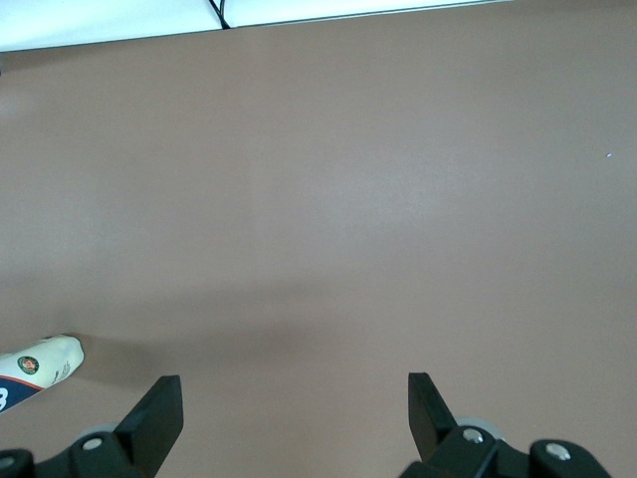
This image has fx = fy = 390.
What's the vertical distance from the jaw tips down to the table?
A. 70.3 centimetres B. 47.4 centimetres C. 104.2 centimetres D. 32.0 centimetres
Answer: B
